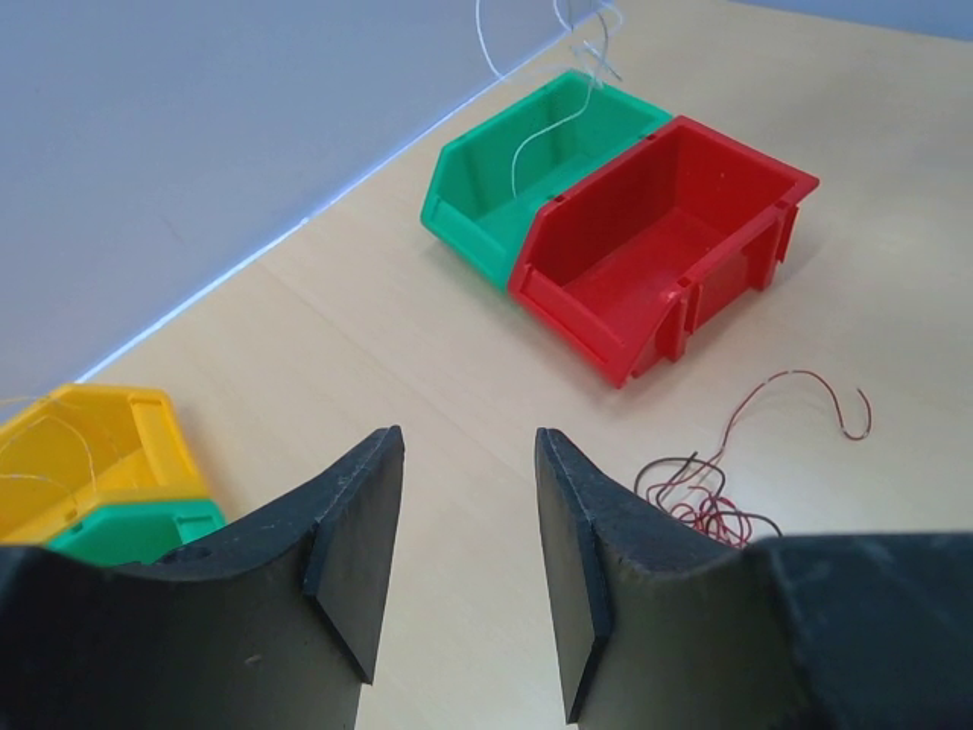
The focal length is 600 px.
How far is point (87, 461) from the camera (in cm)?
43.4
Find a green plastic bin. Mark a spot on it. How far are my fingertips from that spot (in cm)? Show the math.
Where the fingertips would meet: at (467, 438), depth ≈ 14.9 cm
Green plastic bin: at (475, 199), depth ≈ 51.7 cm
Ahead = object depth − fingertip depth = 51.7 − 14.9 = 36.8 cm
Right of the fingertips ≈ -0.8 cm
Down from the fingertips ≈ -16.7 cm
Total distance = √(ahead² + right² + down²) = √(36.8² + (-0.8)² + (-16.7)²) = 40.4 cm
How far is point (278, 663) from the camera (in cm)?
6.4
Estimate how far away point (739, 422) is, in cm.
37.3
